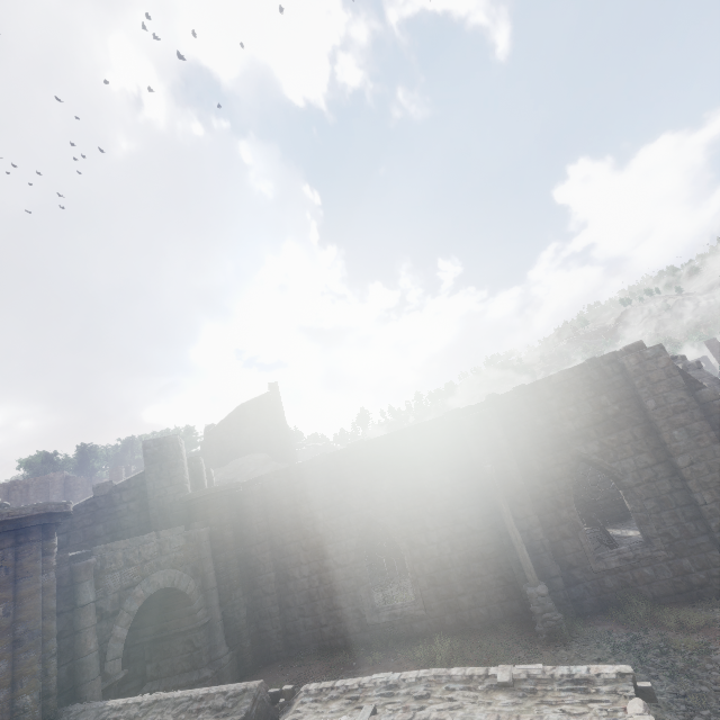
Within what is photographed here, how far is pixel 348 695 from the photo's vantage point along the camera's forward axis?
447 centimetres

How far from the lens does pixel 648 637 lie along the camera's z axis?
888cm

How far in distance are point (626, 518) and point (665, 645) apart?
12656 millimetres

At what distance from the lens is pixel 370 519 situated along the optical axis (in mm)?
13242

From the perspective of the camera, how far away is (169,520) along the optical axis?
1382 centimetres

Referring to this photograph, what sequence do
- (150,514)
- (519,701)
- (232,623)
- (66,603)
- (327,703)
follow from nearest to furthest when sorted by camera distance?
(519,701) → (327,703) → (66,603) → (232,623) → (150,514)

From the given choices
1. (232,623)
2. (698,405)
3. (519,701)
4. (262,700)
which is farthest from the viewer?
(232,623)

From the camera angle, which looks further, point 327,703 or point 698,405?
point 698,405

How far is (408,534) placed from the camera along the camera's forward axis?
41.6ft

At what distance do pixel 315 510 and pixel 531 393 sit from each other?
9129 mm

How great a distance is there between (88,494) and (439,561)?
1699 inches

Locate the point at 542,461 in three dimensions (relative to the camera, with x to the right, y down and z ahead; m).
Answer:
(6.13, 3.41, 12.07)

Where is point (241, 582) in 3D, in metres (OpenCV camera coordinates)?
(-4.40, 8.23, 13.34)

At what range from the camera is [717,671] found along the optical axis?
721cm

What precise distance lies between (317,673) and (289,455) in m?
37.8

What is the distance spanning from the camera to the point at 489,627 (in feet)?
36.8

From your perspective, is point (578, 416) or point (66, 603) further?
point (578, 416)

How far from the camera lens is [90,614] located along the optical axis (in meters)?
8.48

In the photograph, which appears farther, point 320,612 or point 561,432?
point 320,612

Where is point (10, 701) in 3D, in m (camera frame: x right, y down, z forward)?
(-6.46, 6.32, 6.66)

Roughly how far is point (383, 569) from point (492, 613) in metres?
10.0

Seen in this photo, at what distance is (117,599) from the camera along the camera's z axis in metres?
9.43

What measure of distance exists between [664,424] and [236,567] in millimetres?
15260
